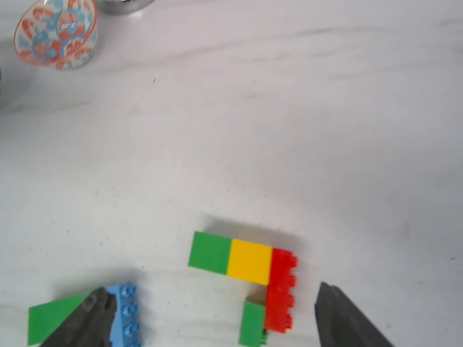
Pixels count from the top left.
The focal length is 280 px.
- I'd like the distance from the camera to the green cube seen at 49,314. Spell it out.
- twenty-seven centimetres
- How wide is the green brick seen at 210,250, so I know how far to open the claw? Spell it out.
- four centimetres
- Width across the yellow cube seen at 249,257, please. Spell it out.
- four centimetres
